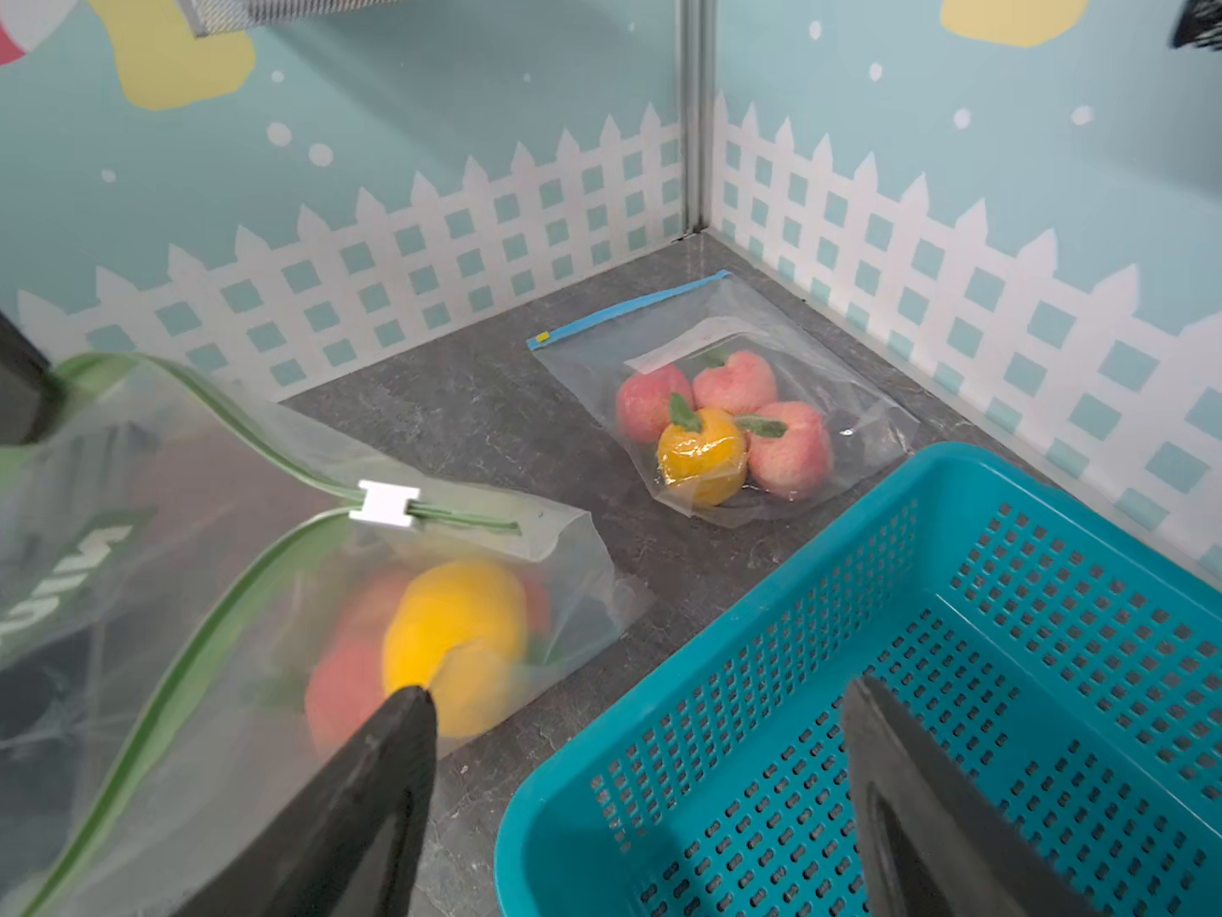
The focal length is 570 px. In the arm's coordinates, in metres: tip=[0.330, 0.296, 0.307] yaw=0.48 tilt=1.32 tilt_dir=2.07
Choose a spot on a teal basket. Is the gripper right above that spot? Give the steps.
Teal basket: pixel (1216, 786)
Where the gripper would land: below the picture
Error right in the picture: about 0.303 m
Error up in the picture: about 0.075 m
Picture right, in the arm's axes = (cos(yaw), sin(yaw)) = (cos(0.48), sin(0.48)) = (0.887, 0.462)
Picture up, in the arm's axes = (-sin(yaw), cos(yaw)) = (-0.462, 0.887)
Move = error right * picture right + error up * picture up = 0.303 * (0.887, 0.462) + 0.075 * (-0.462, 0.887) = (0.234, 0.207) m
Target = tip + move = (0.330, 0.296) + (0.234, 0.207) = (0.564, 0.503) m
Distance to move = sqrt(0.234^2 + 0.207^2) = 0.312 m
Lined up (within 0.02 m)? 0.312 >= 0.02, so no
